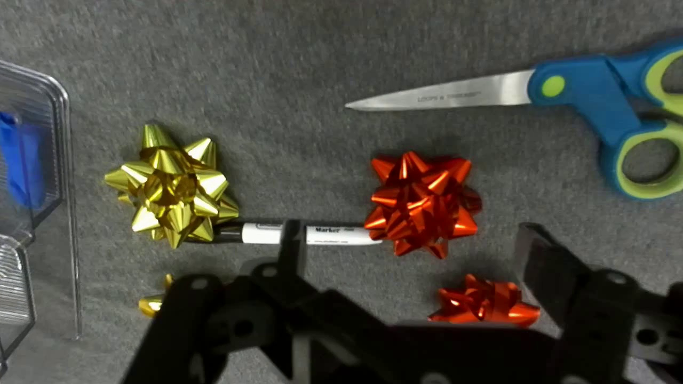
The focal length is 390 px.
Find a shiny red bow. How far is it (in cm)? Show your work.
Pixel: (428, 204)
Edges: (419, 247), (429, 162)
Span in the image = √((429 - 419)² + (247 - 162)²) = 86 px
Real span ≈ 4.8 cm
Distance = focal length × real span / span in the image = 390 × 4.8 / 86 = 21.8 cm
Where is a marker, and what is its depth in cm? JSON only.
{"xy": [233, 232], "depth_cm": 24.1}
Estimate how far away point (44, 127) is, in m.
0.210
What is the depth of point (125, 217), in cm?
25.3
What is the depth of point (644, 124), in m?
0.186
